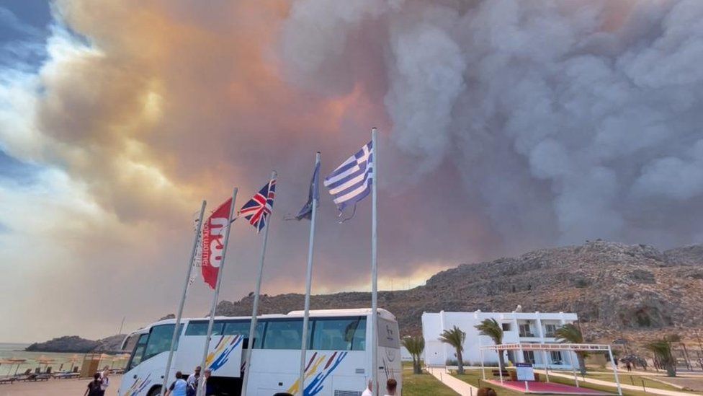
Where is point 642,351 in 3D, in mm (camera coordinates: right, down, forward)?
(60013, 31602, 74188)

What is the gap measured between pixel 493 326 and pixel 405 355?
32322 millimetres

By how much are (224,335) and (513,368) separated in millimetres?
45820

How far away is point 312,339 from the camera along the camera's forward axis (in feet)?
45.3

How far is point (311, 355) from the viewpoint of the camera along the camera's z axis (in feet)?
44.2

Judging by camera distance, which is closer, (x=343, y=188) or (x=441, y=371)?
(x=343, y=188)

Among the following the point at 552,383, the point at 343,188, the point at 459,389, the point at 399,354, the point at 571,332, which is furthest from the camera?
the point at 571,332

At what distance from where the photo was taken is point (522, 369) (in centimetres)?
2795

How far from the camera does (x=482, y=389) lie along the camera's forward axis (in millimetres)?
5930

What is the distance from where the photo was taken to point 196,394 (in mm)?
13039

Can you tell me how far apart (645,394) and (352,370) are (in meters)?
28.4

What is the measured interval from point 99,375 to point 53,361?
108 ft

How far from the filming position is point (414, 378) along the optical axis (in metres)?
34.8

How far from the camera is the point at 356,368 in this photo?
12500mm

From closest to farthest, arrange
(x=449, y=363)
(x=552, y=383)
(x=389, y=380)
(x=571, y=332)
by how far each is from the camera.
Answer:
(x=389, y=380), (x=552, y=383), (x=571, y=332), (x=449, y=363)

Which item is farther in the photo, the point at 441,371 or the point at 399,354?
the point at 441,371

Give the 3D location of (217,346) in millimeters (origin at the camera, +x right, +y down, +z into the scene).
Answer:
(-5769, 6373, 15469)

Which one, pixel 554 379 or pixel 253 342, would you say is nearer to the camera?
pixel 253 342

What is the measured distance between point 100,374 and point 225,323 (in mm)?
5178

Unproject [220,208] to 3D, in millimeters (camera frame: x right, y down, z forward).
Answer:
(-5925, 487, 16234)

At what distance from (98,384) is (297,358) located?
27.8 ft

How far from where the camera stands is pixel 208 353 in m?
15.6

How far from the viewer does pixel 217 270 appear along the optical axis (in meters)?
15.3
